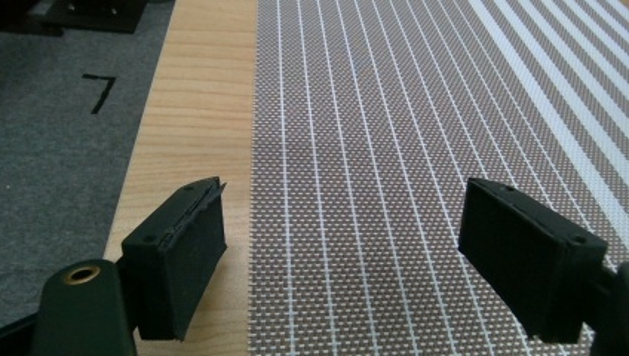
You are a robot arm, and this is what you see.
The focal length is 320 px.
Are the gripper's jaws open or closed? Open
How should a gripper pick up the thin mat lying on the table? Pinch it gently at an edge or corner and lift slowly, without pressing hard into the tabletop.
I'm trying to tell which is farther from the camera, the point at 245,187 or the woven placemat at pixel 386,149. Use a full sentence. Of the point at 245,187 and the woven placemat at pixel 386,149, the one sitting further away is the woven placemat at pixel 386,149.
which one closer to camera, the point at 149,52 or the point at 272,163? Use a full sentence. Between the point at 149,52 and the point at 272,163, the one more in the foreground is the point at 272,163.
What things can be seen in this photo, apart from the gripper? Striped woven mat, wooden table, grey floor
